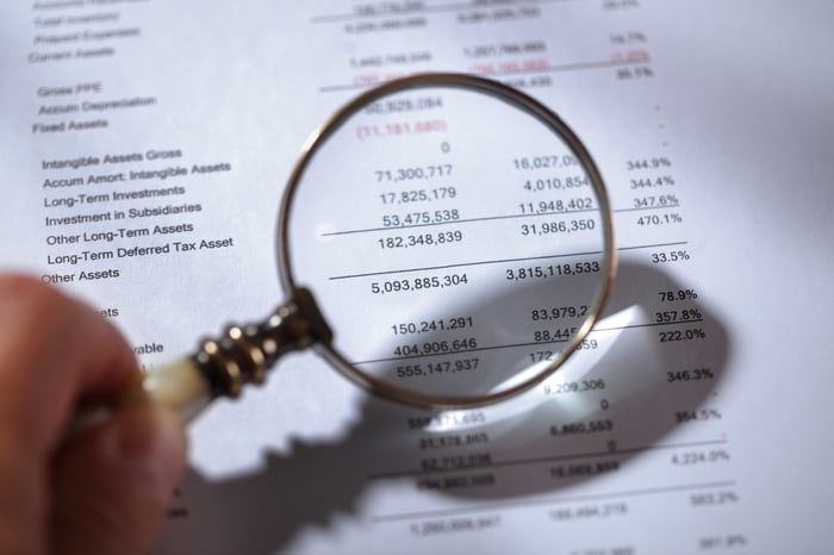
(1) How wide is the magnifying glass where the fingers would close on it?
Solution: Approx. 6.3 centimetres
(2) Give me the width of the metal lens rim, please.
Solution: Approx. 6.1 centimetres
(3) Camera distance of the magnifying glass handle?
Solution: Approx. 19.6 centimetres
